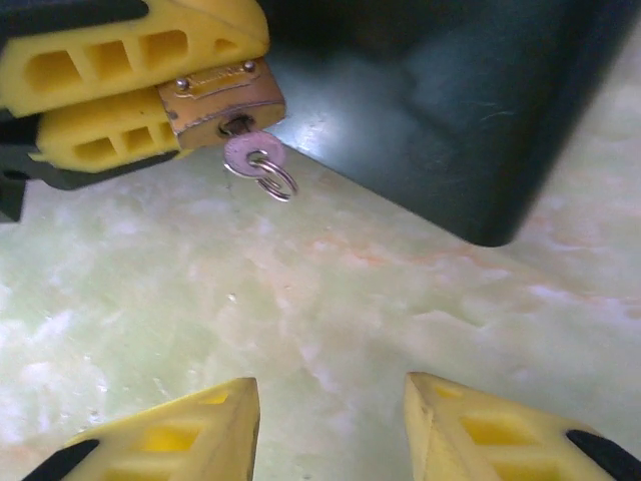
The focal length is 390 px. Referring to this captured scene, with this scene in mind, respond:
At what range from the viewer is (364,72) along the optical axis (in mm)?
119

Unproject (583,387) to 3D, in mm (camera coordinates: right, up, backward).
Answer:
(95, -53, -141)

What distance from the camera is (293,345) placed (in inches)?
6.51

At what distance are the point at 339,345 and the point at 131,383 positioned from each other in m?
0.092

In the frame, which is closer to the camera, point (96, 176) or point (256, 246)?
point (96, 176)

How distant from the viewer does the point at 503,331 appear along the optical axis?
0.155 metres

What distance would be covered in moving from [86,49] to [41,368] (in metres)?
0.161

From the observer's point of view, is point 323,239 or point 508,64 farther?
point 323,239

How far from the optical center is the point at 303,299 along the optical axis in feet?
0.576

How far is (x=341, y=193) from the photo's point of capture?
20.2 centimetres

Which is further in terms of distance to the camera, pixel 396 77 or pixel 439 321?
pixel 439 321

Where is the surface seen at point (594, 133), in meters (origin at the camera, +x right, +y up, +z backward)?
(0.138, 0.055, -0.196)

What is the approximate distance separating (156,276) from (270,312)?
64 millimetres

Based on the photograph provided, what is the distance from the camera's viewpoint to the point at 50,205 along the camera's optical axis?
0.758 ft

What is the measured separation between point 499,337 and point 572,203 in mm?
76

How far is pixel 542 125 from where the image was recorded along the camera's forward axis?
0.329 ft

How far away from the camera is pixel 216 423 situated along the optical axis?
0.225 ft

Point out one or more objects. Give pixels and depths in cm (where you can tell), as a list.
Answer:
- small grey key (245, 152): 10.0 cm
- small ring (275, 185)
- brass padlock (221, 100): 9.7 cm
